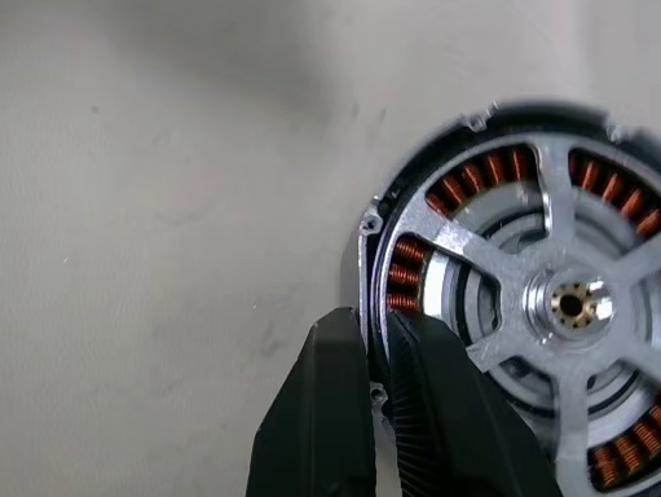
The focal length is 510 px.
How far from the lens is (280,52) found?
0.138 m

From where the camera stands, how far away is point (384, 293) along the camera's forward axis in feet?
0.345

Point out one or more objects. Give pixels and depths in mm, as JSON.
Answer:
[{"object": "motor housing", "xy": [550, 316], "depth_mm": 106}]

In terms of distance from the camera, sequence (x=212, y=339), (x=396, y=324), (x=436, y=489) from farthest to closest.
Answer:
(x=212, y=339) > (x=396, y=324) > (x=436, y=489)

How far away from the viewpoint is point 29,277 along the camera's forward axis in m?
0.104

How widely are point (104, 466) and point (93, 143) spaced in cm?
7.1

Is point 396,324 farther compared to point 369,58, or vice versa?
point 369,58

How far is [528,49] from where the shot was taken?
0.557 feet

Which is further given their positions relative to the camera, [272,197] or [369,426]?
[272,197]

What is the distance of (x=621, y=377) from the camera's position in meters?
0.108

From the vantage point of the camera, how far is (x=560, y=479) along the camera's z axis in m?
0.101

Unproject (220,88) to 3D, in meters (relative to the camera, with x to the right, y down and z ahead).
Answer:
(-0.028, -0.040, 0.130)

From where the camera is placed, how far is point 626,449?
0.348 feet

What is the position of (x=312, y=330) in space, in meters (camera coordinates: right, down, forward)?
(-0.003, 0.014, 0.084)

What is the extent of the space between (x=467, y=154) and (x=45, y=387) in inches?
3.97

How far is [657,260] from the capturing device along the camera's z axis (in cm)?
11.1

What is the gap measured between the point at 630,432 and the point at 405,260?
5.9cm

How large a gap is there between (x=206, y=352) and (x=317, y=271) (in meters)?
0.033
